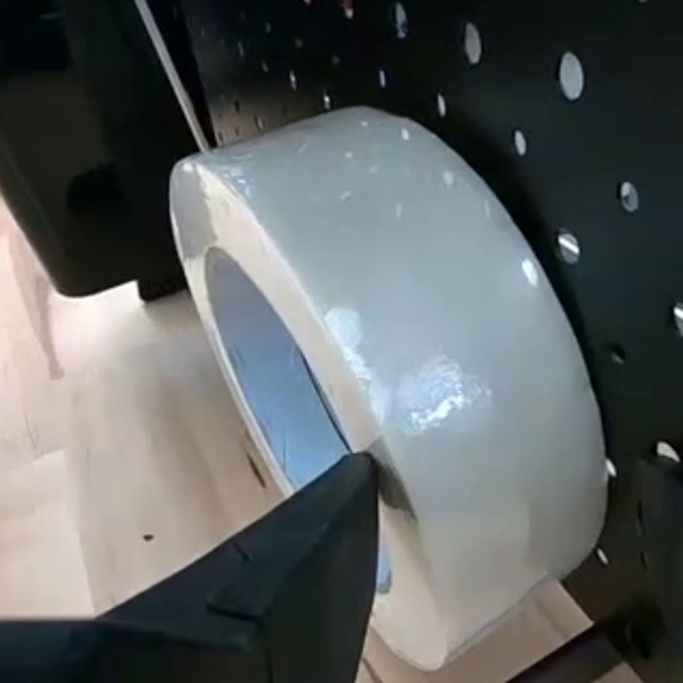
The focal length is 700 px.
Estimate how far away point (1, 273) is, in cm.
38.5
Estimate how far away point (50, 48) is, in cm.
24.0
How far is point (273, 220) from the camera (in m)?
0.110
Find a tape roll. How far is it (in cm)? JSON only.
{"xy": [381, 310], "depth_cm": 10.4}
